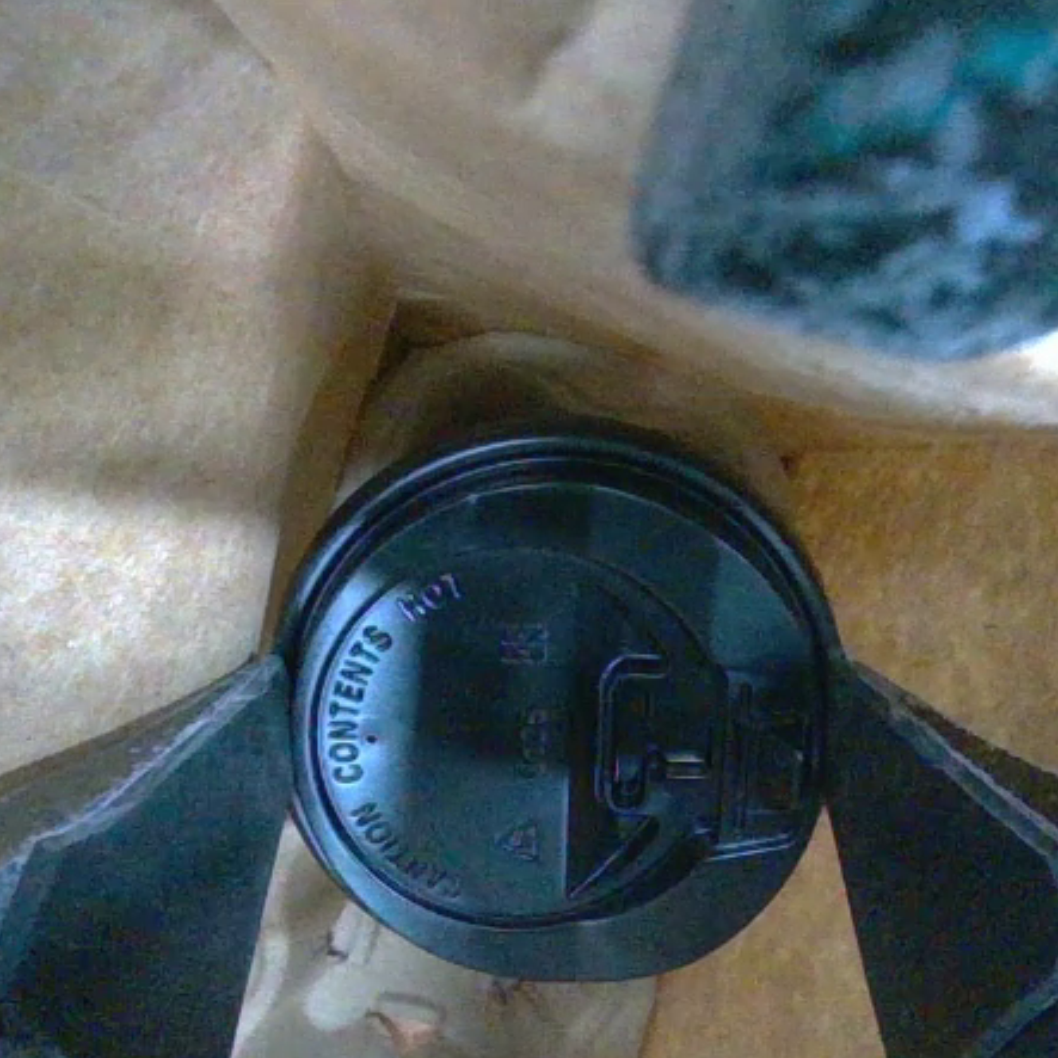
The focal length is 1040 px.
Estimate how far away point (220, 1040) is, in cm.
11.5
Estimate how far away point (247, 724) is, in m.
0.123
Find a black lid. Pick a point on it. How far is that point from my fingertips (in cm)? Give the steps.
Where the fingertips would meet: pixel (554, 683), depth ≈ 15.0 cm
Black lid: pixel (560, 641), depth ≈ 14.0 cm
Forward = object depth − fingertip depth = 14.0 − 15.0 = -1.0 cm
Right of the fingertips ≈ 0.1 cm
Down from the fingertips ≈ -0.7 cm
Total distance = √(forward² + right² + down²) = √((-1.0)² + 0.1² + (-0.7)²) = 1.2 cm
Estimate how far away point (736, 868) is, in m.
0.143
